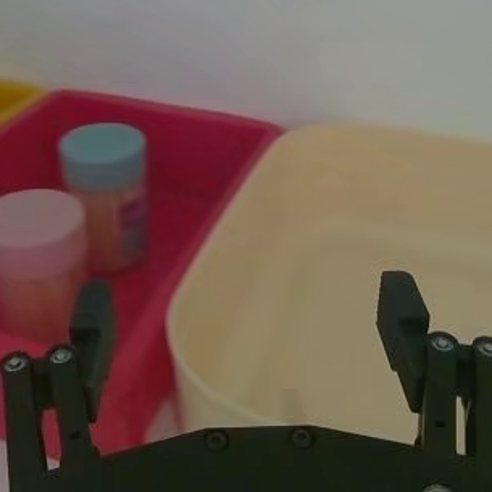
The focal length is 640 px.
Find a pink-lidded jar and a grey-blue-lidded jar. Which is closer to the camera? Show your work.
Pink-lidded jar: pixel (31, 229), depth ~ 29.1 cm
Grey-blue-lidded jar: pixel (104, 155), depth ~ 35.5 cm
Depths: 29.1 < 35.5
Closer: pink-lidded jar
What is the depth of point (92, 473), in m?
0.105
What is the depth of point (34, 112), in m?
0.431
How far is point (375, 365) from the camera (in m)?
0.329
